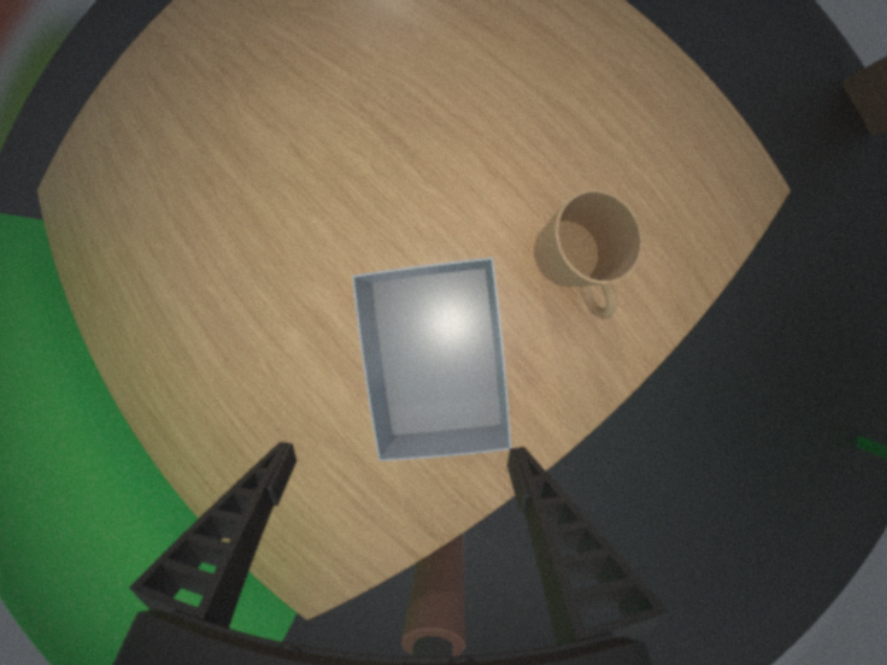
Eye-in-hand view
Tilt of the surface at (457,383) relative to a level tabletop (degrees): 0
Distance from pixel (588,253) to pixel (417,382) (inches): 8.5
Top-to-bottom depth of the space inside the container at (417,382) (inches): 2.5
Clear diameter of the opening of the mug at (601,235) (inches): 2.8
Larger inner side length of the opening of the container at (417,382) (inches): 6.2
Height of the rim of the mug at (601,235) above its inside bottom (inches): 3.4
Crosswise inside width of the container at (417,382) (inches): 4.4
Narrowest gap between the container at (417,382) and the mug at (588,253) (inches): 1.9
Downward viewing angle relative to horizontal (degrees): 86
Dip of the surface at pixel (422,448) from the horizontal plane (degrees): 90
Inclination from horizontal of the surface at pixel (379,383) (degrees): 88
